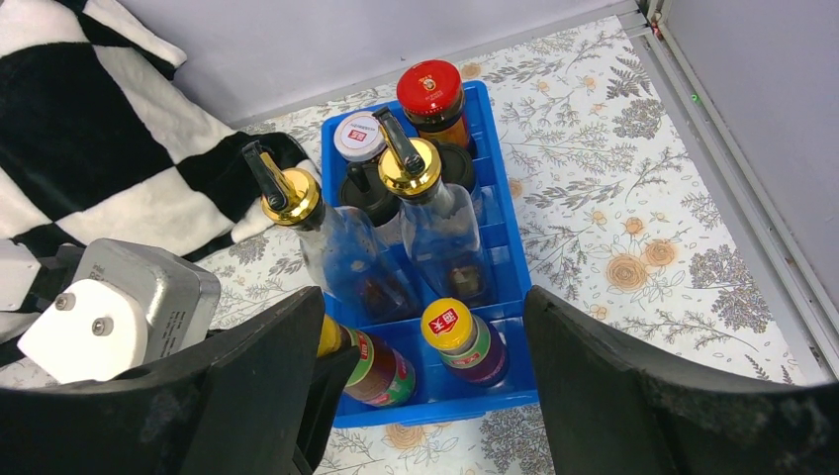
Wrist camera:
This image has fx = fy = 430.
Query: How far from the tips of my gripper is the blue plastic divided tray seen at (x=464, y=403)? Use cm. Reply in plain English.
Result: The gap from the gripper tips to the blue plastic divided tray seen at (x=464, y=403) is around 23.8 centimeters.
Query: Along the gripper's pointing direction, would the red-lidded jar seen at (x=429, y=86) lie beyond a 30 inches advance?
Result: no
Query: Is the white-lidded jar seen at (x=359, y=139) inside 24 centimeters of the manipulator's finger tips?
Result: no
